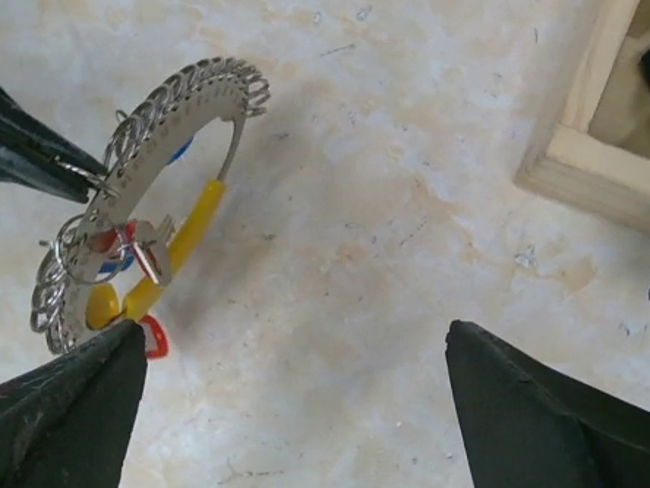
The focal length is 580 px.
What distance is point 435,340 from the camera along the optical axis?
0.281m

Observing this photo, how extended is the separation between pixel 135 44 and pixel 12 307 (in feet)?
0.511

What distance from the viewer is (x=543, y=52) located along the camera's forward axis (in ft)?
0.985

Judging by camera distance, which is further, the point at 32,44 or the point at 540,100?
the point at 32,44

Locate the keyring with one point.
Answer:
(147,175)

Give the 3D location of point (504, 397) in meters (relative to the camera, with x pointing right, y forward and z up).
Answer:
(0.034, 0.108, -0.029)

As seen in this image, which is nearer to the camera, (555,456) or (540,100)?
(555,456)

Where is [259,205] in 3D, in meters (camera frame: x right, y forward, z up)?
(-0.034, 0.296, 0.020)

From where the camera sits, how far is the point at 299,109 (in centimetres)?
30.3

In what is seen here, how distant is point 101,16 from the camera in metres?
0.319

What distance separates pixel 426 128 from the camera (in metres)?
0.298

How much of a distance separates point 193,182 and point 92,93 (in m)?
0.078

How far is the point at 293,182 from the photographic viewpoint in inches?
11.71

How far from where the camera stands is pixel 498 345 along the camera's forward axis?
0.121 metres

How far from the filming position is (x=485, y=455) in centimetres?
11.9

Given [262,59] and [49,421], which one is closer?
[49,421]

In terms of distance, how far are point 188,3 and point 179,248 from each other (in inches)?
6.05

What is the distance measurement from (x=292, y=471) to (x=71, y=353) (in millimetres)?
187
